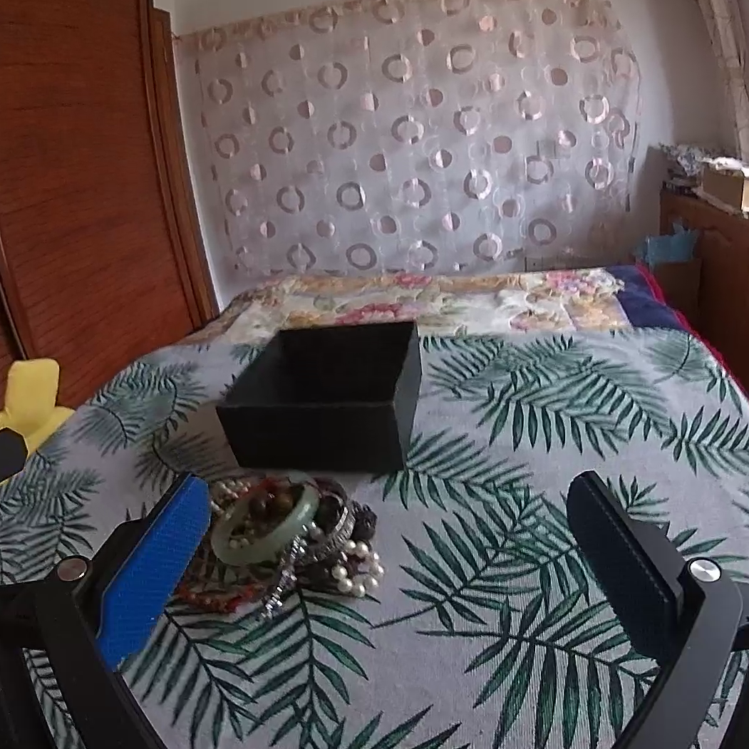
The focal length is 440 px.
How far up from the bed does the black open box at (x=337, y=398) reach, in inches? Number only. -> 2.3
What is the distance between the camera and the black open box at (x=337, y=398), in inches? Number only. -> 15.2
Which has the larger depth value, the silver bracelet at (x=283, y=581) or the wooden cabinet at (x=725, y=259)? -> wooden cabinet
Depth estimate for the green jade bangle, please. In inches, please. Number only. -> 7.6
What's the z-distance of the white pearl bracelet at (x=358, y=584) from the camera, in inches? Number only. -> 7.9
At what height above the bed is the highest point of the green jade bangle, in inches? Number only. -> 1.7
